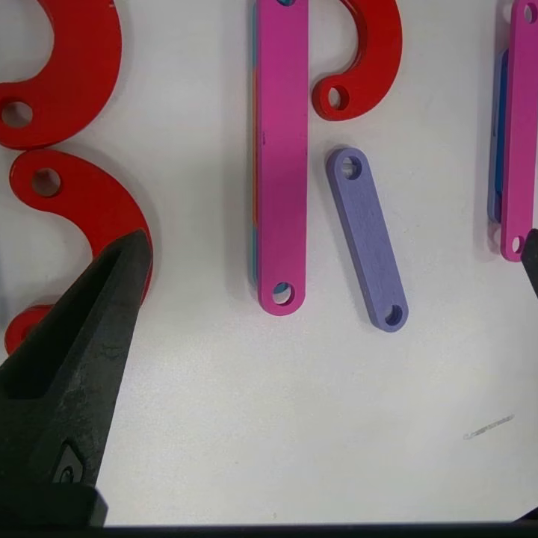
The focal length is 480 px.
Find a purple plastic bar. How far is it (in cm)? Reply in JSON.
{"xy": [348, 167], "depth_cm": 20.9}
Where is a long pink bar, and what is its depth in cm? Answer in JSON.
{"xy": [524, 75], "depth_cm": 23.6}
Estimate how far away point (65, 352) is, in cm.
8.2
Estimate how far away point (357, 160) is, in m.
0.206
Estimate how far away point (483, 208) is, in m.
0.250
